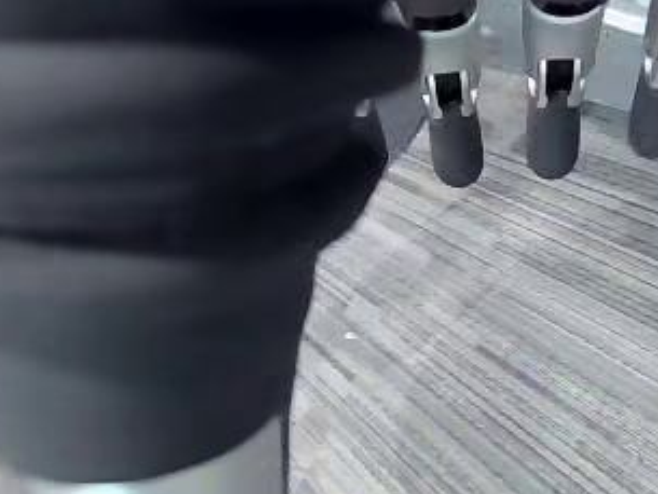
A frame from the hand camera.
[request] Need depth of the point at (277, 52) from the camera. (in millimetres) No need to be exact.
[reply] 54 millimeters
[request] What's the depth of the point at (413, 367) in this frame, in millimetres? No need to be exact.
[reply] 756 millimeters
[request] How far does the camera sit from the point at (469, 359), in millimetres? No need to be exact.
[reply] 705 millimeters
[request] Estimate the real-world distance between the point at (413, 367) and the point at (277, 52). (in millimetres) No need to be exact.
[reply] 725 millimeters
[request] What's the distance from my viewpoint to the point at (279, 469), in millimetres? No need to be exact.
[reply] 81 millimeters
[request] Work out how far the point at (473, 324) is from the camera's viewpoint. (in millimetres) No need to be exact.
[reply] 716 millimeters
